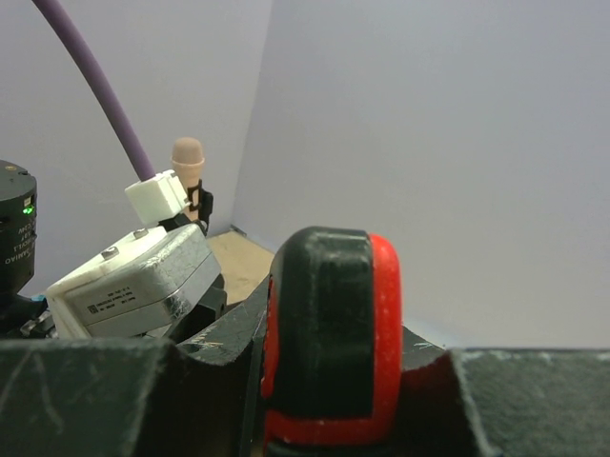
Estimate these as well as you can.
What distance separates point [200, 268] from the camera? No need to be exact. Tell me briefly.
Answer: Roughly 15 centimetres.
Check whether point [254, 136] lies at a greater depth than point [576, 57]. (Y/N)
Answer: Y
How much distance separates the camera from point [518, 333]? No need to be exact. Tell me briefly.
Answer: It's 68 centimetres away.
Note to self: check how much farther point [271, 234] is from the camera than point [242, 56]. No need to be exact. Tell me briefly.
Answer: Roughly 15 centimetres farther from the camera.
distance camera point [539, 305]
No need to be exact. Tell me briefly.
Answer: Around 65 centimetres.
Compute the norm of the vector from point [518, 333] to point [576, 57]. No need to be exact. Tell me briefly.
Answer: I get 46 centimetres.
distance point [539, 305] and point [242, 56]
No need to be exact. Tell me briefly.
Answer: 76 centimetres or so.
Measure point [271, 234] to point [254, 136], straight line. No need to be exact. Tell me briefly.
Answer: About 24 centimetres, straight-line.
